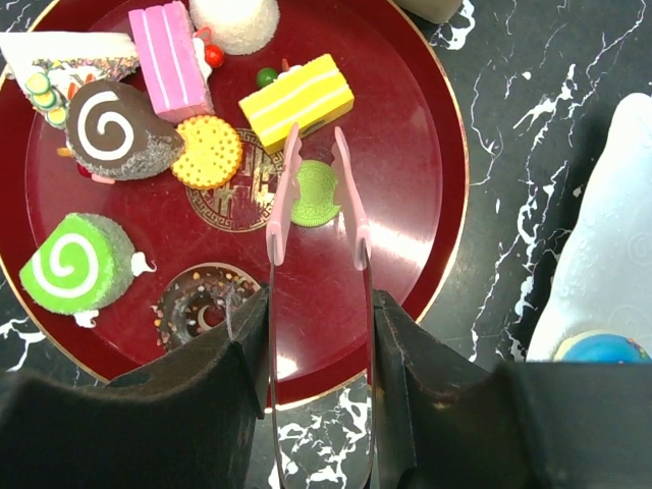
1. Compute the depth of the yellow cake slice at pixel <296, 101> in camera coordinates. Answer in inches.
11
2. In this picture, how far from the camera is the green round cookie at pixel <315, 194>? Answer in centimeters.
29
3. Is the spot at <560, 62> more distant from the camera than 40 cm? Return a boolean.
false
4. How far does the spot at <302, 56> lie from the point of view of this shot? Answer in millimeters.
302
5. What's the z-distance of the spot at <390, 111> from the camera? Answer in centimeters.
30
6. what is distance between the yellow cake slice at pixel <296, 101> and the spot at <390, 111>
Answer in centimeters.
7
